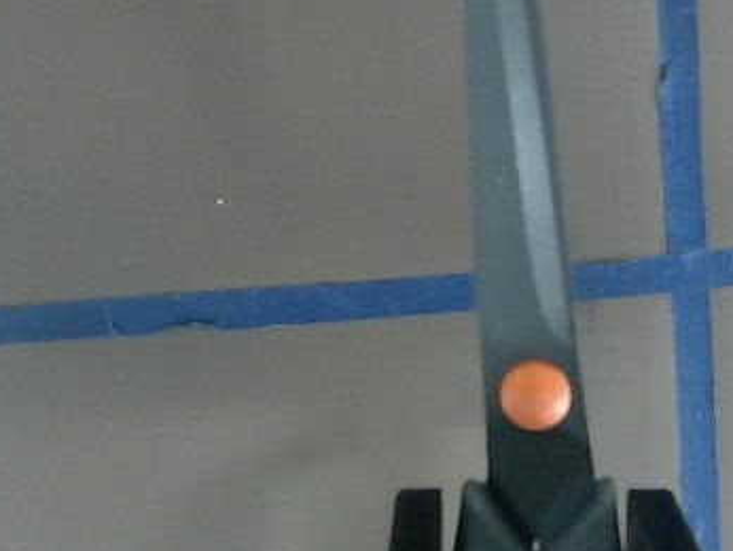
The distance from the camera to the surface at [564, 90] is 9 in.
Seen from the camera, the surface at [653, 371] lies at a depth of 10 in.
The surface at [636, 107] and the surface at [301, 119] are 3 in apart.
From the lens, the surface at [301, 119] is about 9 in away.
